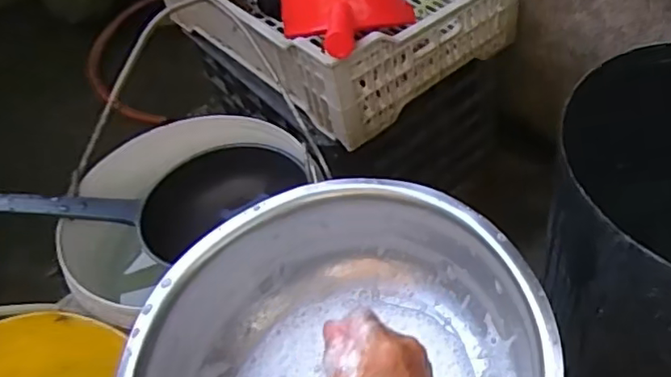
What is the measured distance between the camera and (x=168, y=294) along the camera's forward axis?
1.863 feet

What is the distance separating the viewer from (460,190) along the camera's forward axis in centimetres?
112.0

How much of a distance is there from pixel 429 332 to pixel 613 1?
0.577 metres

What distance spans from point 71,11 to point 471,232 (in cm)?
170.0

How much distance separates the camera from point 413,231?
0.609 m

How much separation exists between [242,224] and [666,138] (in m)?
0.495

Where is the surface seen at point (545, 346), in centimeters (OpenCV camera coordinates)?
(17.2, 12.9, 45.8)

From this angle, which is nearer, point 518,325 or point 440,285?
point 518,325

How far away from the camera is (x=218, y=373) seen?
1.991ft

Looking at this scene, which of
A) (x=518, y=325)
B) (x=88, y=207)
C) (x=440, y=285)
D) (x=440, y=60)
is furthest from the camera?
(x=440, y=60)

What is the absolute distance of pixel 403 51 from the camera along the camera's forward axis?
837 millimetres

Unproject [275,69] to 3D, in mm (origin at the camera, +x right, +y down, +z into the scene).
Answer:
(-81, -177, 909)

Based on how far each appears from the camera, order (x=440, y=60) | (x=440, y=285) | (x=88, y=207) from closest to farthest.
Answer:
(x=440, y=285) < (x=88, y=207) < (x=440, y=60)

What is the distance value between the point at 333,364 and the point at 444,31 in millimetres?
605

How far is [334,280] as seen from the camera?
648mm

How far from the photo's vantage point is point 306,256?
2.080ft

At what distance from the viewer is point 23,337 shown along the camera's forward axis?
753 millimetres

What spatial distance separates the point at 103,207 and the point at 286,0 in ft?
1.249

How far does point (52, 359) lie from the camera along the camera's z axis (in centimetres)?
80.1

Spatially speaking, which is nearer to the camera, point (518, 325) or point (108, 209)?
point (518, 325)

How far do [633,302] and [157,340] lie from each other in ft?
1.457

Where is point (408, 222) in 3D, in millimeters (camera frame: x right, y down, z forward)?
(79, 35, 606)

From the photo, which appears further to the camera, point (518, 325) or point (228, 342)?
point (228, 342)
